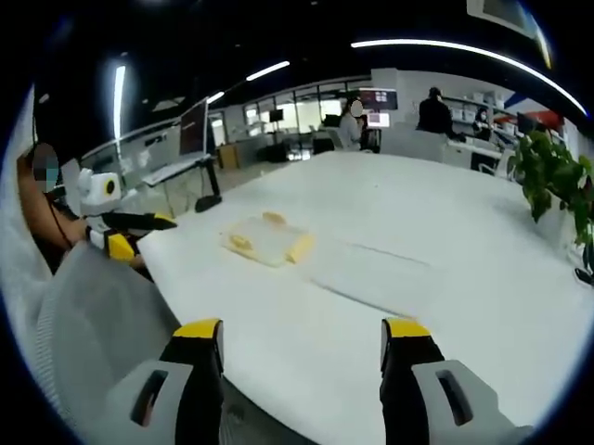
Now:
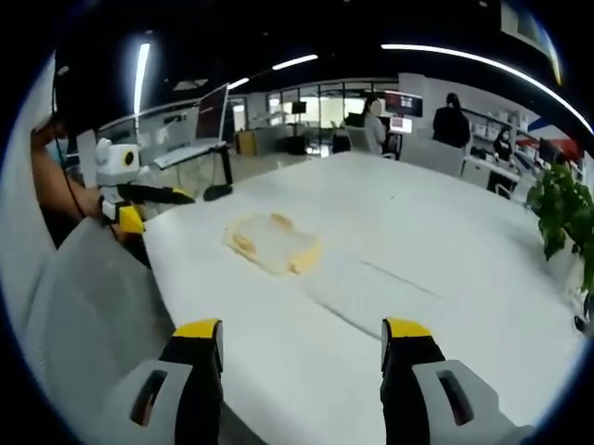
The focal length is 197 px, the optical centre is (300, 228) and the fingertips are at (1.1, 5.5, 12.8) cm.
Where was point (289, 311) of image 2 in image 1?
[290, 296]
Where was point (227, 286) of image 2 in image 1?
[229, 282]
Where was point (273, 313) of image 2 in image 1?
[275, 300]
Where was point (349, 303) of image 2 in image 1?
[347, 282]
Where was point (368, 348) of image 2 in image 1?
[370, 318]
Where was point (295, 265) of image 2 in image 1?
[292, 256]
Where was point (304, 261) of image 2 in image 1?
[299, 251]
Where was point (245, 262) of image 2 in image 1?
[243, 260]
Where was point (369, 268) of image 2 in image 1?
[362, 249]
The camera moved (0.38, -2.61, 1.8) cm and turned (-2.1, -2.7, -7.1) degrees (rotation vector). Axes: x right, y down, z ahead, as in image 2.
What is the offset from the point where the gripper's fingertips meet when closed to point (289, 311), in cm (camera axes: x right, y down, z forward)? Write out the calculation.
Same point in image 1: (290, 296)
Lens distortion: too large to triangulate
Depth by eye ≈ 23.9 cm
Right of the camera ≈ -1.4 cm
Down from the camera ≈ 10.6 cm
Offset = (right, down, depth) - fingertips = (-1.4, 10.6, 23.9) - (1.1, 5.5, 12.8) = (-2.5, 5.1, 11.1) cm
Would closing now pinch that exact spot? no
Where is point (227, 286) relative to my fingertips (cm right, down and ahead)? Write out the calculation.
Same point in image 1: (229, 282)
Lens distortion: small
Corrected for the turn = (229, 282) rotated by (2.1, 2.7, 7.1) degrees = (234, 265)
Disparity in y = 265 - 286 = -21 px
Pixels from centre = 265 - 228 = 37 px
Depth = (focal length * move down - pixels from centre * move ahead) / disparity = (197 * (-2.61) - 37 * 1.8) / (-21) = (-514.17 - 66.6) / (-21) = -580.77 / (-21) = 27.7 cm
Right of the camera ≈ -11.0 cm
Down from the camera ≈ 8.7 cm
Offset = (right, down, depth) - fingertips = (-11.0, 8.7, 27.7) - (1.1, 5.5, 12.8) = (-12.1, 3.2, 14.9) cm
Would closing now pinch that exact spot? no
